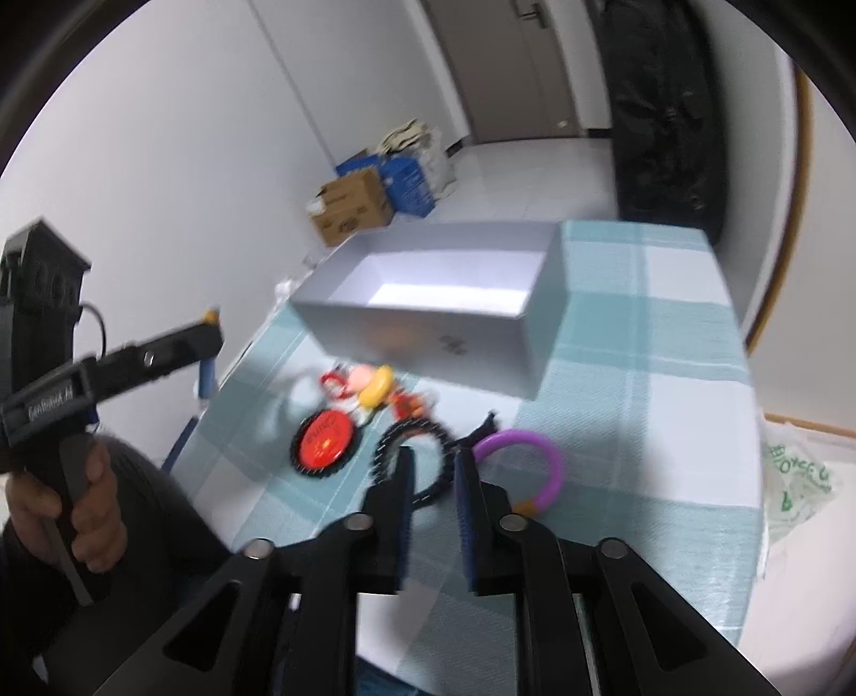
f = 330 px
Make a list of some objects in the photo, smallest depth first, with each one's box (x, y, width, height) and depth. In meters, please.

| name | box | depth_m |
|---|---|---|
| black braided ring | [371, 418, 84, 91] | 0.188 |
| red round object | [299, 410, 56, 61] | 0.195 |
| yellow toy | [358, 365, 36, 45] | 0.203 |
| gray box | [291, 222, 276, 176] | 0.247 |
| cardboard box | [311, 169, 83, 78] | 1.041 |
| blue box | [335, 154, 47, 23] | 1.164 |
| blue box | [380, 156, 54, 61] | 1.236 |

